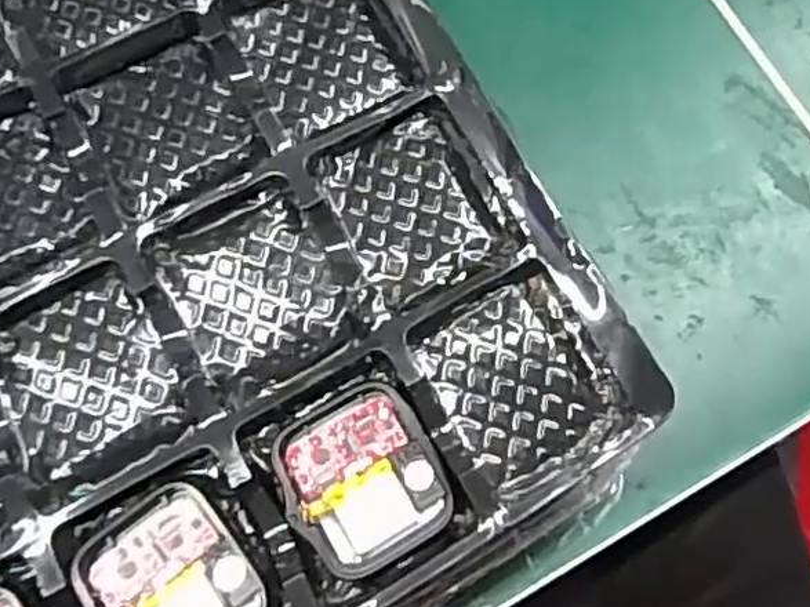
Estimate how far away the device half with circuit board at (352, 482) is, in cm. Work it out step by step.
Endpoints: (320, 415), (403, 557)
True span ≈ 4.3 cm
Span in pixels = √((403 - 320)² + (557 - 415)²) = 164 px
Focal length ≈ 830 px
Distance from the camera = focal length × true span / span in pixels = 830 × 4.3 / 164 = 21.8 cm
